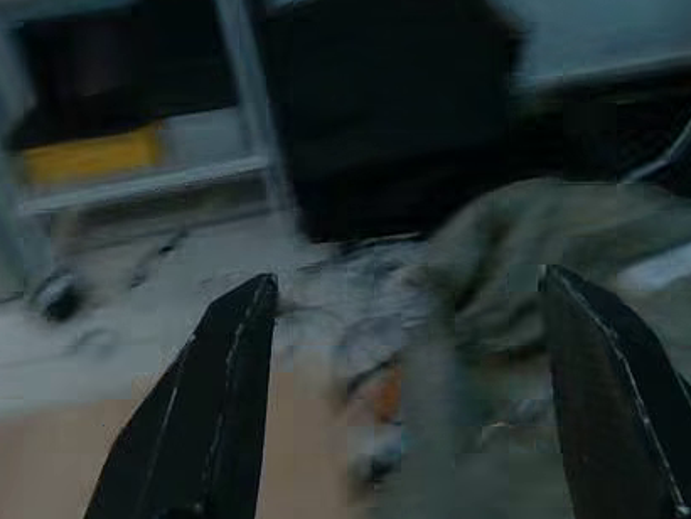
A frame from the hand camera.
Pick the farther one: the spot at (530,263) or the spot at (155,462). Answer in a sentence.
The spot at (530,263) lies farther out.

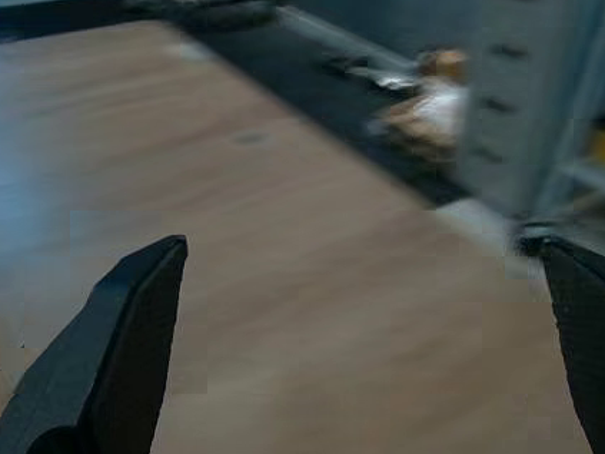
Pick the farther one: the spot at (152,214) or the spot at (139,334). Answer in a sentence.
The spot at (152,214) lies farther out.

